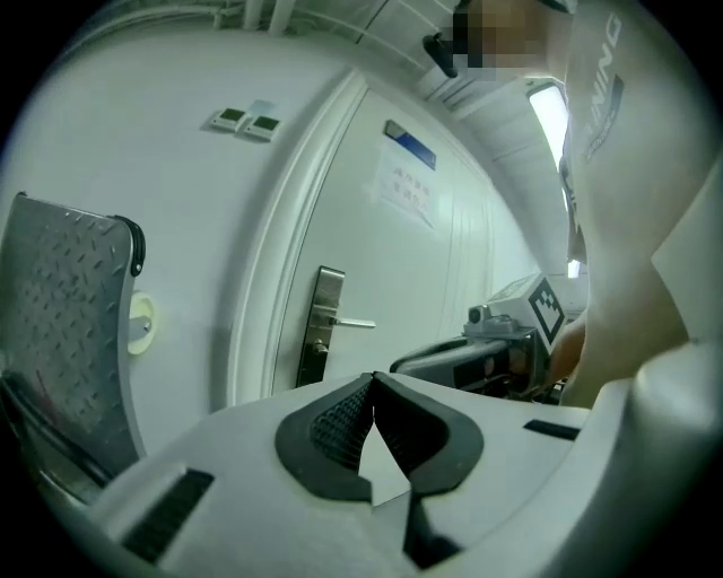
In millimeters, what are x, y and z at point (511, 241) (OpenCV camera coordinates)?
(1195, -395, 1124)

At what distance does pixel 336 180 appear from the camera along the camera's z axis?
0.45 metres

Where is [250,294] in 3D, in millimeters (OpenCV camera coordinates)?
(-249, 11, 328)

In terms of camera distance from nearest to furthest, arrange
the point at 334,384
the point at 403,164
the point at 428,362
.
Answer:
1. the point at 334,384
2. the point at 428,362
3. the point at 403,164

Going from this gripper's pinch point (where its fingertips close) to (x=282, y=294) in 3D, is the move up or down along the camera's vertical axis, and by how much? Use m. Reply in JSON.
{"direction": "up", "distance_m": 0.041}

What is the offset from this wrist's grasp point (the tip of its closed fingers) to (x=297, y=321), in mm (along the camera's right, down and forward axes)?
(-176, 27, 291)

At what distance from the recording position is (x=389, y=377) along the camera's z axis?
9.9 cm

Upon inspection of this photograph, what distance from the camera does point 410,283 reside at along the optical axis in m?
0.58

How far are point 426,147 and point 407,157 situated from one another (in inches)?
7.29

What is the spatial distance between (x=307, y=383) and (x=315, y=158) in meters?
0.61

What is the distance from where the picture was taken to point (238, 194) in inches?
12.64

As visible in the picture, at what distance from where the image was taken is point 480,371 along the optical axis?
126 millimetres

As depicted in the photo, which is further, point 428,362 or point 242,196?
point 242,196

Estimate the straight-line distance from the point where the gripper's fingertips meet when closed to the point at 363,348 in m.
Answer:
0.40

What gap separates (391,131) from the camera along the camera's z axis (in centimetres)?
53.9

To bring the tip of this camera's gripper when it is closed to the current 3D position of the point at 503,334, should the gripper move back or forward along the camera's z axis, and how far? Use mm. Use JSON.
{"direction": "forward", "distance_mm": 33}

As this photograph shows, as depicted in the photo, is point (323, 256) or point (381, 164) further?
point (381, 164)

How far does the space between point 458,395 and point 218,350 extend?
0.45 metres

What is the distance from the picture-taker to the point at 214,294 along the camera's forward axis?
0.30 metres

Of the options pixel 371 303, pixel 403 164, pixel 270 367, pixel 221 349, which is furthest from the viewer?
pixel 403 164

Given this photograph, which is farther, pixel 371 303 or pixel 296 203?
pixel 371 303

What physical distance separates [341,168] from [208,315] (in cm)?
52.9

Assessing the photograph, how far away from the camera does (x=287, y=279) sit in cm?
38.7

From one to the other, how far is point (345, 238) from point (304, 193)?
0.532 ft

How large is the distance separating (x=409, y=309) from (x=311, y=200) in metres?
0.46

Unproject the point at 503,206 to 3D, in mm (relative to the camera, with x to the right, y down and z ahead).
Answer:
(1135, -686, 1099)

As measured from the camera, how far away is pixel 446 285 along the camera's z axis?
67.6 centimetres
